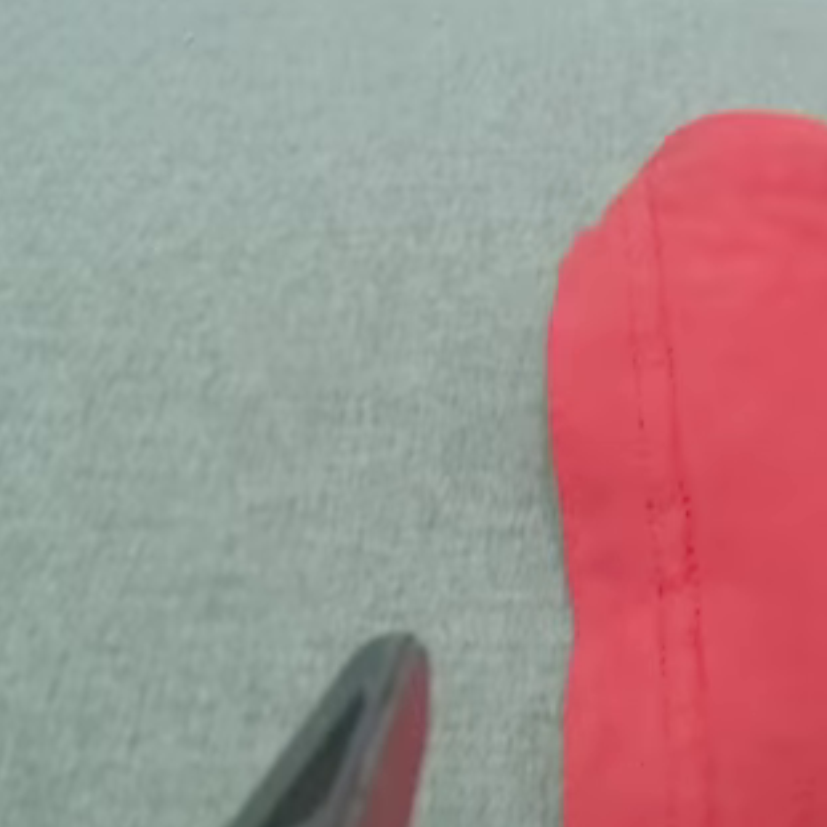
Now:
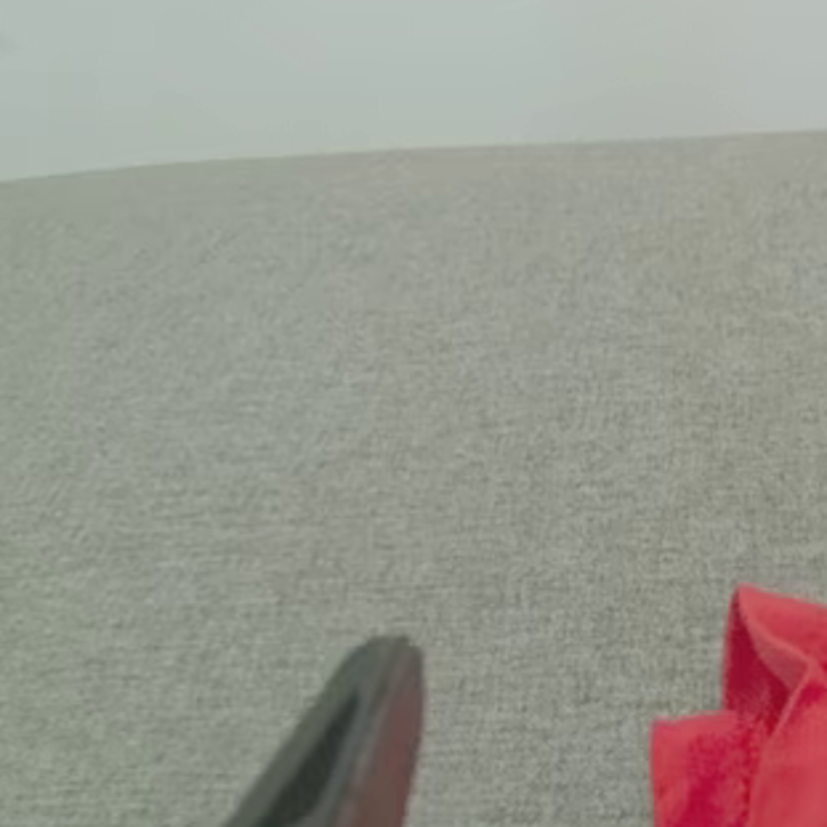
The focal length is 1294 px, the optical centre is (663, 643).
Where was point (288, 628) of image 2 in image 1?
[96, 436]
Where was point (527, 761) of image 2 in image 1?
[360, 588]
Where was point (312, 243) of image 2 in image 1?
[152, 35]
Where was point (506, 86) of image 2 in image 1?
out of view
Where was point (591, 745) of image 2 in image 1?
[433, 574]
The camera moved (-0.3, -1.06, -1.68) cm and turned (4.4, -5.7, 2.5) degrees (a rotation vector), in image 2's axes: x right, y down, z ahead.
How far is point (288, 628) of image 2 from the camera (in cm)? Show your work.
In image 1: (96, 436)
Lens distortion: small
Corrected for the turn = (96, 436) rotated by (-4.4, 5.7, -2.5) degrees = (242, 564)
Disparity in y = 564 - 628 = -64 px
Pixels from centre = 564 - 643 = -79 px
Depth = (focal length * move down - pixels from centre * move ahead) / disparity = (1294 * (-1.06) - (-79) * (-1.68)) / (-64) = (-1371.64 - 132.72) / (-64) = -1504.36 / (-64) = 23.5 cm
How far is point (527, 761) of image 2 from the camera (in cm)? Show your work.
In image 1: (360, 588)
Lens distortion: small
Corrected for the turn = (360, 588) rotated by (-4.4, 5.7, -2.5) degrees = (493, 698)
Disparity in y = 698 - 761 = -63 px
Pixels from centre = 698 - 643 = 55 px
Depth = (focal length * move down - pixels from centre * move ahead) / disparity = (1294 * (-1.06) - 55 * (-1.68)) / (-63) = (-1371.64 - (-92.4)) / (-63) = -1279.24 / (-63) = 20.3 cm
